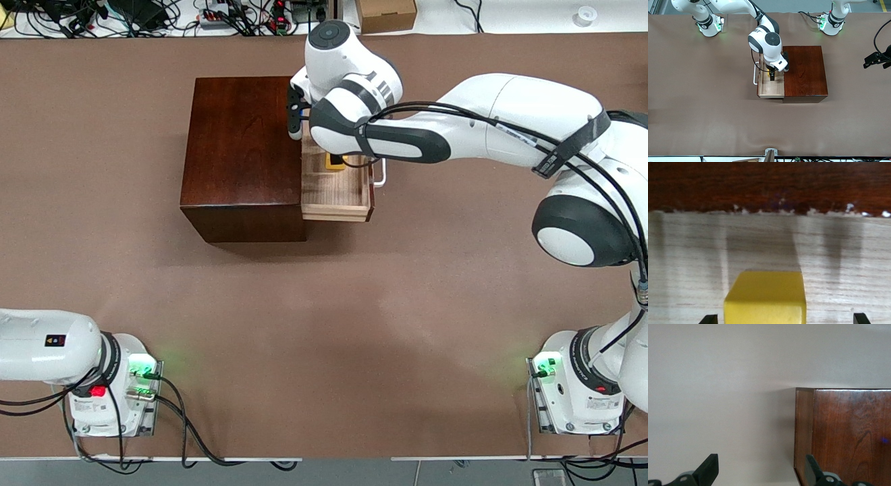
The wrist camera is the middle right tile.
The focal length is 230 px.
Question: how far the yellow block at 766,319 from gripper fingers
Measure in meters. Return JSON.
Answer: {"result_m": 0.035}

